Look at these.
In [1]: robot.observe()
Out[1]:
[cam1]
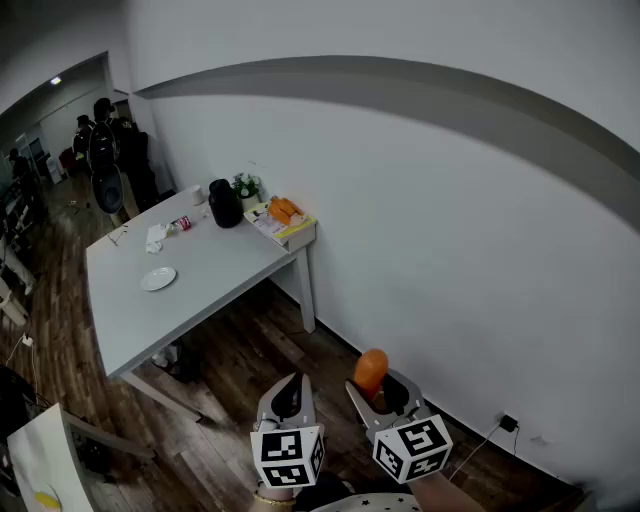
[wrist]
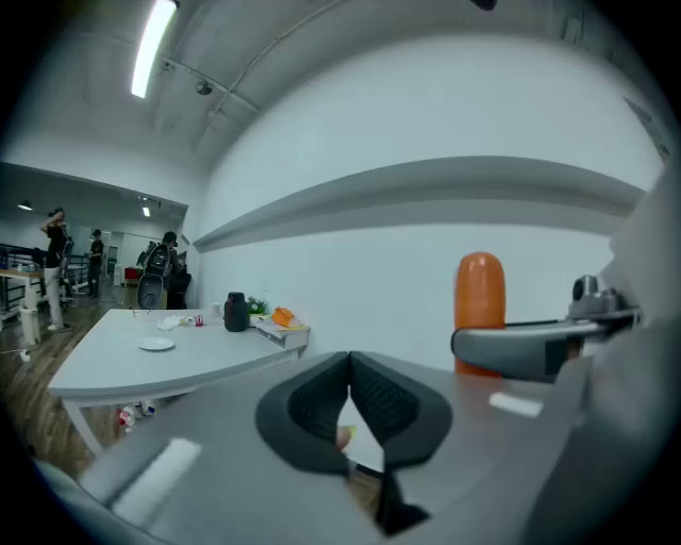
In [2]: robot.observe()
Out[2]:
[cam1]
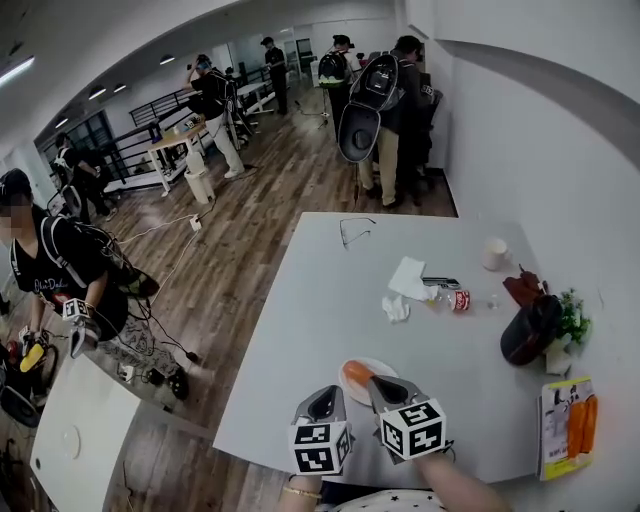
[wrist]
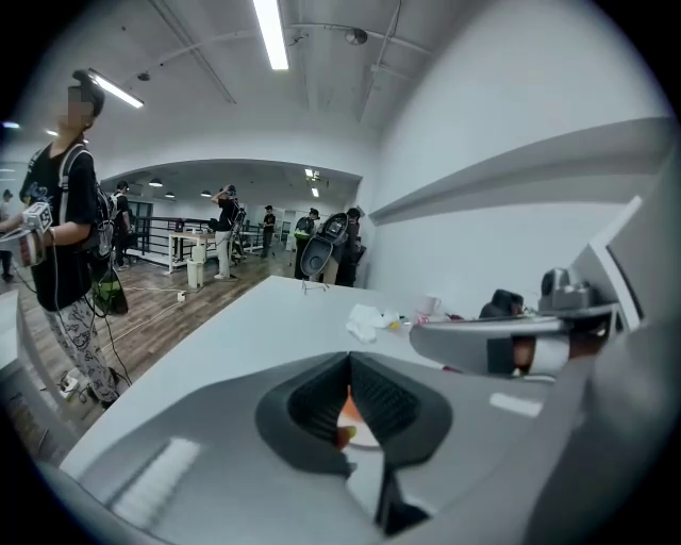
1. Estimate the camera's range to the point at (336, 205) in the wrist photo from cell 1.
approx. 75.1 centimetres
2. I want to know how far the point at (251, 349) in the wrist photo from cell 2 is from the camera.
approx. 29.9 centimetres
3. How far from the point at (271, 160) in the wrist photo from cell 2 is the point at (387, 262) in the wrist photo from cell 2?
approx. 232.0 centimetres
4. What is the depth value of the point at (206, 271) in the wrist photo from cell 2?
approx. 247.7 centimetres
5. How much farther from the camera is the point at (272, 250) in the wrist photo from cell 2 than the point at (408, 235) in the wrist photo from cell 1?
376.0 centimetres
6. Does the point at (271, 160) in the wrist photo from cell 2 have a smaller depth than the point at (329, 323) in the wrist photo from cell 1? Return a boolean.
false
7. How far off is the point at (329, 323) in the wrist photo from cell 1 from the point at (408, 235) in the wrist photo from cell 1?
approx. 49.5 centimetres
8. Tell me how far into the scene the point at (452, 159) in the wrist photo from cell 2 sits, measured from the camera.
approx. 66.4 centimetres
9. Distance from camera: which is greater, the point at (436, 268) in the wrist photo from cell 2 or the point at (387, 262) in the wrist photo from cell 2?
the point at (387, 262) in the wrist photo from cell 2
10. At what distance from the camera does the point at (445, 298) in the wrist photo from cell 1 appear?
approx. 48.4 centimetres
